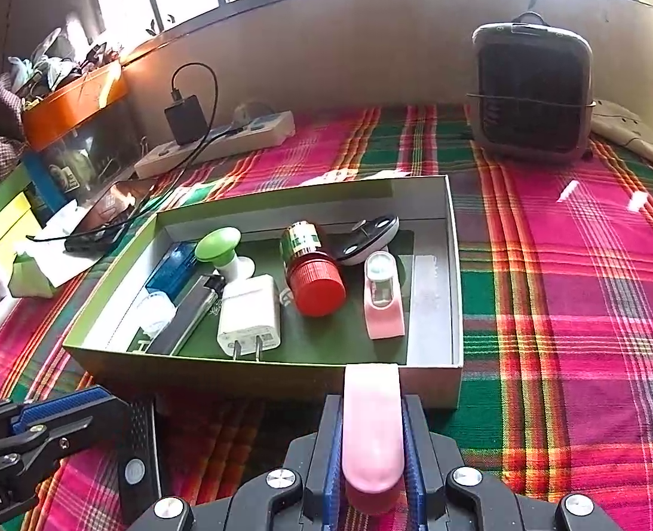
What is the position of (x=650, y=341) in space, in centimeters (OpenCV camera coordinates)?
(17.4, 3.5, 13.8)

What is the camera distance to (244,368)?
0.503 ft

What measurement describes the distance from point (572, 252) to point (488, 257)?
60mm

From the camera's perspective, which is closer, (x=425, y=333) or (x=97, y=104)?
(x=425, y=333)

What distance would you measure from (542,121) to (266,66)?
42.2 centimetres

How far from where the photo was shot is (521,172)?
0.960 ft

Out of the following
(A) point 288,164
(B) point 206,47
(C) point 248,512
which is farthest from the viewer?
(B) point 206,47

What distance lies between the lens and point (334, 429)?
0.095 metres

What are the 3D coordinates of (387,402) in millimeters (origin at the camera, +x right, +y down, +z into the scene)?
(18, 41, 104)

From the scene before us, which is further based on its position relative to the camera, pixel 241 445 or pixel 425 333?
pixel 425 333

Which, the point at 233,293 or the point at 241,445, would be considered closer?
the point at 241,445

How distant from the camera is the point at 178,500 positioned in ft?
0.212

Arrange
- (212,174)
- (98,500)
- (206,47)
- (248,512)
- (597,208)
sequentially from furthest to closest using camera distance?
(206,47) → (212,174) → (597,208) → (98,500) → (248,512)

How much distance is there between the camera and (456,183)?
0.294 meters

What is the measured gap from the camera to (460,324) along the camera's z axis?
0.458ft

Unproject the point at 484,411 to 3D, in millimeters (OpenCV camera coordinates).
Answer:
(70, 63, 142)

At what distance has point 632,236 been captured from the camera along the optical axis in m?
0.202

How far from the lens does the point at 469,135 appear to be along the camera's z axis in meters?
0.374

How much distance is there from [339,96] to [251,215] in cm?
33.1

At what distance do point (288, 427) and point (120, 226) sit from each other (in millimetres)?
330

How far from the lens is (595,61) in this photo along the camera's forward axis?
346 mm

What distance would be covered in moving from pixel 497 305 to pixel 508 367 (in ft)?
0.140

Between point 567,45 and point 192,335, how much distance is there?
0.368 m
